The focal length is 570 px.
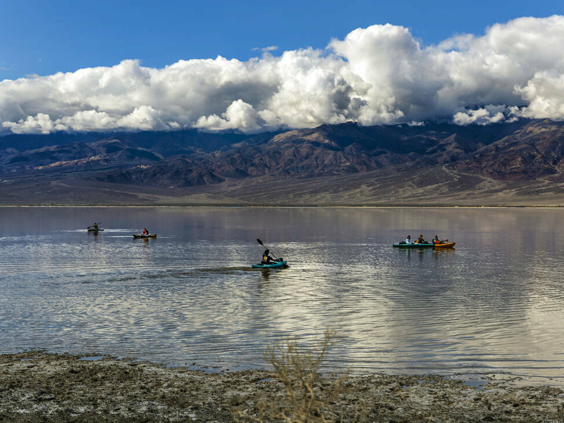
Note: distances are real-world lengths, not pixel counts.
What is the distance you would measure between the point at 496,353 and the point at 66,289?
89.7 feet

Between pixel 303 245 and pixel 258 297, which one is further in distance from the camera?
pixel 303 245

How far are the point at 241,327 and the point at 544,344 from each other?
13.1 m

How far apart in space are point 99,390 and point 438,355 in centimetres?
1233

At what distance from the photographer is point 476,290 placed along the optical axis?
37.6 meters

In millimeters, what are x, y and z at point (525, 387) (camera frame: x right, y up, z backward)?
(7482, -5409, -17321)

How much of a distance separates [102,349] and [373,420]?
12216mm

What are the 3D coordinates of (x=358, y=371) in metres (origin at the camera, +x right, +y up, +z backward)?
(2.61, -5.45, -19.26)

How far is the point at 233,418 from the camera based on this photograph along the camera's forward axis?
1470 cm

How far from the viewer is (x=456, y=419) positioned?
14.7 meters

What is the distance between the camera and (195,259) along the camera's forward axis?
55.1m

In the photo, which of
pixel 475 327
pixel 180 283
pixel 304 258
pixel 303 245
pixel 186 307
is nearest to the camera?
pixel 475 327

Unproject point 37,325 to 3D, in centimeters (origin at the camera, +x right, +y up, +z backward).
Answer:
(-1153, -540, -2684)

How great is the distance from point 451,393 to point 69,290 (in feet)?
91.1

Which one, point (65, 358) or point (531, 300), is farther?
point (531, 300)

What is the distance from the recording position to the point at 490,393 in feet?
54.9

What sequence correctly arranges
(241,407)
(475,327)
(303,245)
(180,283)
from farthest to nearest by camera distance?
(303,245), (180,283), (475,327), (241,407)

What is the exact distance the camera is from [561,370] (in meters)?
19.3

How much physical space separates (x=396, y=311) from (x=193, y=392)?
16.0m

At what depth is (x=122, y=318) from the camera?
28.5m

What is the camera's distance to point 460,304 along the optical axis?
32.5 meters

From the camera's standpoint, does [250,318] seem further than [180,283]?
No

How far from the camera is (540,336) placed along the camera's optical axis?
24.6 meters
